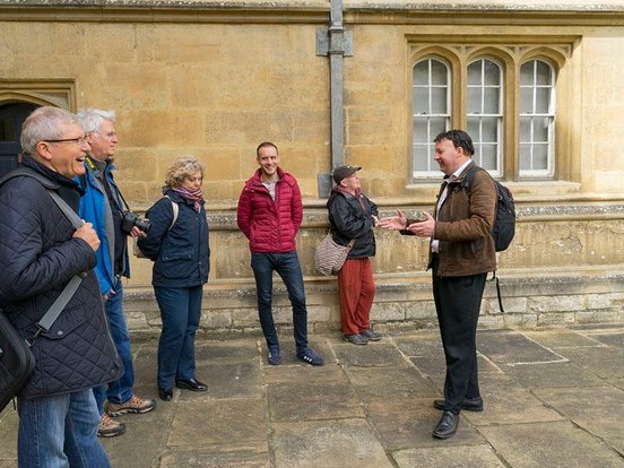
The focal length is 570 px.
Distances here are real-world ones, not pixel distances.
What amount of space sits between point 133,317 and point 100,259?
107 inches

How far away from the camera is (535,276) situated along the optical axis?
6.75 metres

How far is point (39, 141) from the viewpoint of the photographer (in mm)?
2331

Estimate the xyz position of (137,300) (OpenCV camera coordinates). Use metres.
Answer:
(-1.89, 0.72, 6.08)

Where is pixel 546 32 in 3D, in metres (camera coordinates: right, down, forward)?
(2.74, -2.36, 6.70)

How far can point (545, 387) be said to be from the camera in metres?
4.70

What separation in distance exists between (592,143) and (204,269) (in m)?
5.03

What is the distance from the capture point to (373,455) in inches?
138

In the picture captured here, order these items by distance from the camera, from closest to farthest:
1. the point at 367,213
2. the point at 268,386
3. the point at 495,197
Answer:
the point at 495,197, the point at 268,386, the point at 367,213

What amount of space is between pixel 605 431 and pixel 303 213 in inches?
141

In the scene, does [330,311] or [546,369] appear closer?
[546,369]

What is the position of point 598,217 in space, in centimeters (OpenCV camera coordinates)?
(339, -19, 680)

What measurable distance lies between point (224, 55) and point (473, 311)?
3933 millimetres

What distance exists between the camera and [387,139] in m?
6.48

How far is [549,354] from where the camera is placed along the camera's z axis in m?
5.60

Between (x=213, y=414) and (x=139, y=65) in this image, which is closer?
(x=213, y=414)

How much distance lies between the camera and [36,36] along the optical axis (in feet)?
19.2

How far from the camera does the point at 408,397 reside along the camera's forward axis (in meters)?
4.48

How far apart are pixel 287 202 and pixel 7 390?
136 inches

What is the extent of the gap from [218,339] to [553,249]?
160 inches

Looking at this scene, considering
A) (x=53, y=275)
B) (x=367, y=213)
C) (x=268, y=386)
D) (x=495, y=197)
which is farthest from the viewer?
(x=367, y=213)

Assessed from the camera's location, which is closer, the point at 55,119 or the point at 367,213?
the point at 55,119

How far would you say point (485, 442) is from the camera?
3670mm
